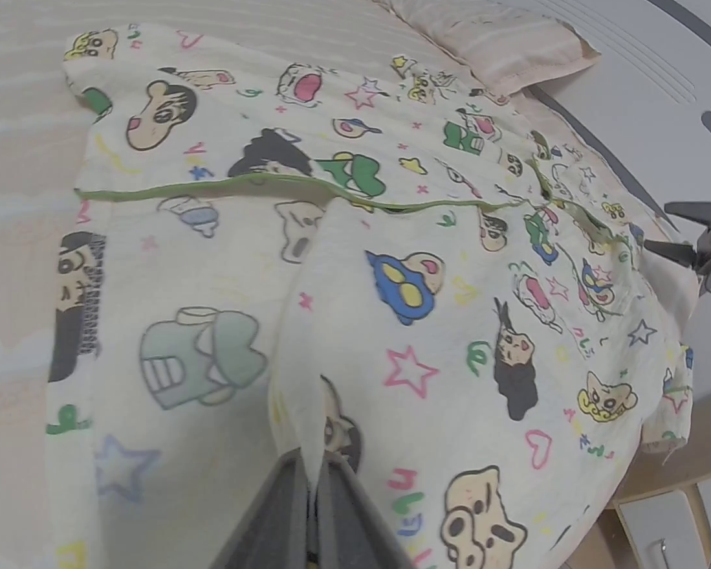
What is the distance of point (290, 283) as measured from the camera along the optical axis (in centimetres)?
14.8

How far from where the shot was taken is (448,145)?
0.989ft

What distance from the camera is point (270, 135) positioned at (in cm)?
17.5

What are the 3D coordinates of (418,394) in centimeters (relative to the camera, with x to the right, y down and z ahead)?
(2.6, 4.4, 13.0)

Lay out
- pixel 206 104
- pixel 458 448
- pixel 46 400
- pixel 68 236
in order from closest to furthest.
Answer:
1. pixel 46 400
2. pixel 68 236
3. pixel 458 448
4. pixel 206 104

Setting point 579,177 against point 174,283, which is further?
point 579,177

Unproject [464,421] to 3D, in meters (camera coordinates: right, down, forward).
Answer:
(0.048, 0.059, 0.138)

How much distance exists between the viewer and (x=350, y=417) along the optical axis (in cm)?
11.3

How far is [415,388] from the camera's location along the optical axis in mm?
131

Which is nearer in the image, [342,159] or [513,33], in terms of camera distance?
[342,159]

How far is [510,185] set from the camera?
30.3 centimetres

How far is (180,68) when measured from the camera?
0.216m

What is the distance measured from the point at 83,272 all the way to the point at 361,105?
0.837 feet

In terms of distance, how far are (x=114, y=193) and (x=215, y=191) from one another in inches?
1.95

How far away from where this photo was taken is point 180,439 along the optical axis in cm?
9.4

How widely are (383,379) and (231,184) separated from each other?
11.7 centimetres

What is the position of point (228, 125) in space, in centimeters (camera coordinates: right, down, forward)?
(-6.8, -8.9, 16.5)

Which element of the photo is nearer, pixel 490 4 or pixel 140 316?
pixel 140 316

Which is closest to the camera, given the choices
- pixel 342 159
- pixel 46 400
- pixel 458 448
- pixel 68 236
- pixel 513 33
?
pixel 46 400

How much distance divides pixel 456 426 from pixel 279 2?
660 millimetres

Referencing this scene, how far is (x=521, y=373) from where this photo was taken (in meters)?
0.171

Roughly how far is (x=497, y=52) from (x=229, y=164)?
0.726 m

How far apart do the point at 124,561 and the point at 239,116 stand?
0.208m
